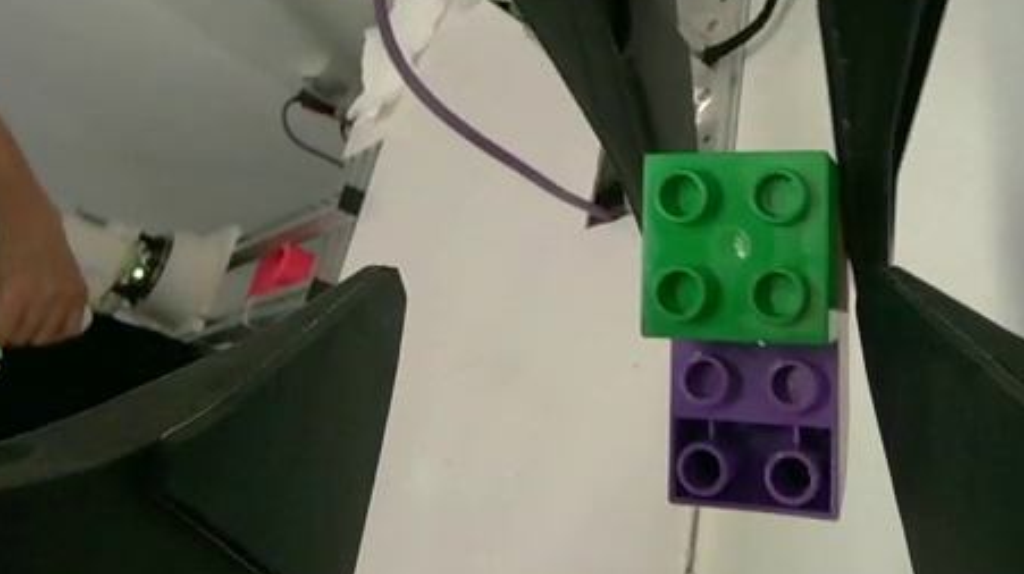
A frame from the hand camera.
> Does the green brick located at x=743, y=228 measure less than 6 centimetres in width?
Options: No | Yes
Yes
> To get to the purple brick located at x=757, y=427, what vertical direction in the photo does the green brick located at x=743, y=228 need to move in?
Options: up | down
down
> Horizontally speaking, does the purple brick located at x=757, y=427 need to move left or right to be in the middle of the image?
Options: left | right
left
